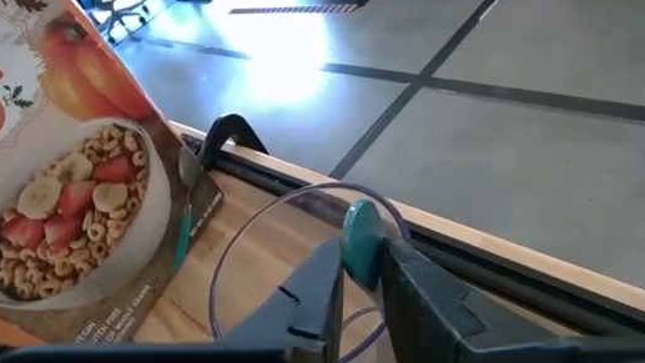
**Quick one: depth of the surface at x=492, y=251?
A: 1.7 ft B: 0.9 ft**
B

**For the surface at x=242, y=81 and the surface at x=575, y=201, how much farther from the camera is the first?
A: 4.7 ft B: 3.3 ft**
A

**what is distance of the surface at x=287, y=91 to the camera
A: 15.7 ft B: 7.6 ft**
B

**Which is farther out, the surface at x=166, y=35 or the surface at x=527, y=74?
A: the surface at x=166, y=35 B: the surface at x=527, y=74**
A

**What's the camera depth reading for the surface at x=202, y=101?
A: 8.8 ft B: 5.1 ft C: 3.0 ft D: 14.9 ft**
A

